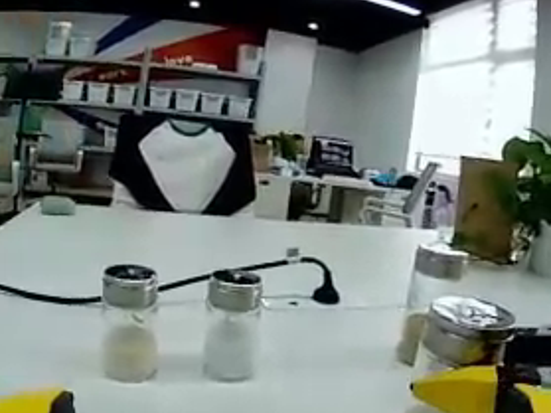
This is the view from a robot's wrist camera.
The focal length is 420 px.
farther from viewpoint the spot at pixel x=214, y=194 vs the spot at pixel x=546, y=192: The spot at pixel x=214, y=194.
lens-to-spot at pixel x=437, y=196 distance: 3.36 meters.
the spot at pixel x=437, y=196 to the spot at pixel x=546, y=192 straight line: 2.67 meters.
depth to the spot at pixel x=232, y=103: 4.81 meters.
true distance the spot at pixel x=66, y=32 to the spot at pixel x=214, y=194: 4.17 meters.
